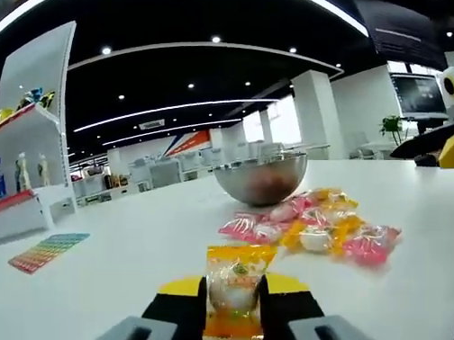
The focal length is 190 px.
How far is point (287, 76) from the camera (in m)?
4.286
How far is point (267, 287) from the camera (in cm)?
8.9
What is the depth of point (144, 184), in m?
2.212
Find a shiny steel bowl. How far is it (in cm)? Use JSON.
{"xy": [264, 182], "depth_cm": 31.3}
